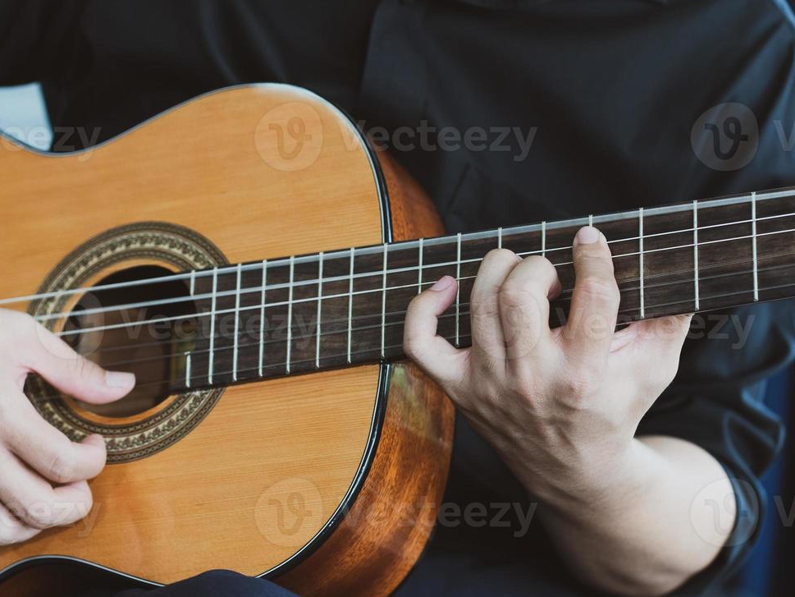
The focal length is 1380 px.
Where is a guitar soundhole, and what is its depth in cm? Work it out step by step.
Pixel: (134, 332)
Endpoints: (125, 417), (143, 265)
Size in pixels = √((143 - 125)² + (417 - 265)²) = 153 px
True size ≈ 8.8 cm
Depth = focal length · true size / size in pixels = 1380 · 8.8 / 153 = 79.4 cm
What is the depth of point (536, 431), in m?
0.691
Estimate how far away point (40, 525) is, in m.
0.735
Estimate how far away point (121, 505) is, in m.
0.734
